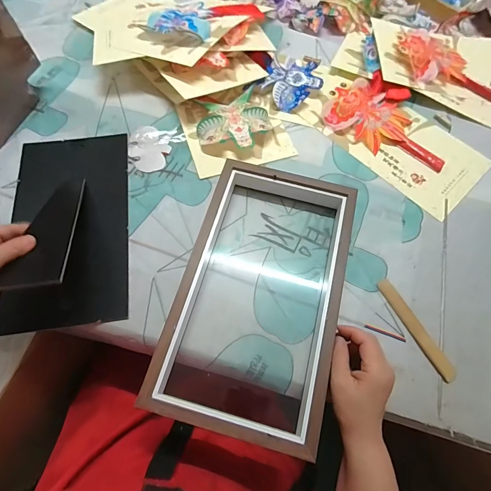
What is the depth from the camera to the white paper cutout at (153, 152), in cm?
55.7
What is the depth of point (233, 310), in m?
0.410
